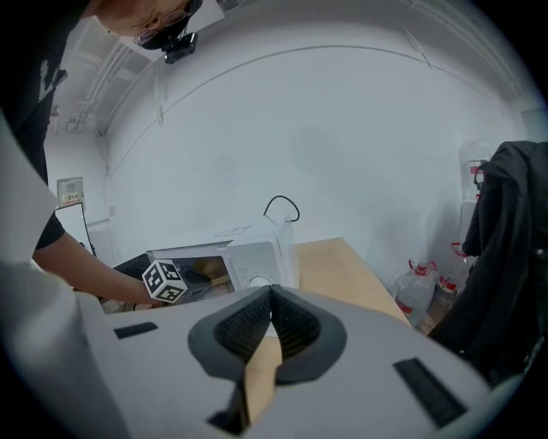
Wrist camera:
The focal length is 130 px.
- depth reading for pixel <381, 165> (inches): 23.2
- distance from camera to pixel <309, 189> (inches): 27.6
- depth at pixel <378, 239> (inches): 26.8
